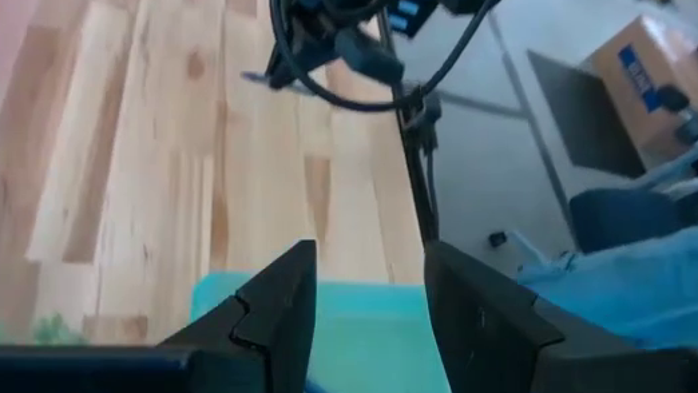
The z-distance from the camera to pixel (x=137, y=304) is 33 centimeters.
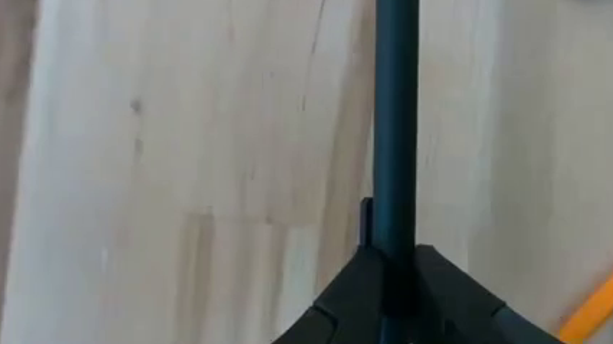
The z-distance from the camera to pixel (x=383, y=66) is 10 centimeters.
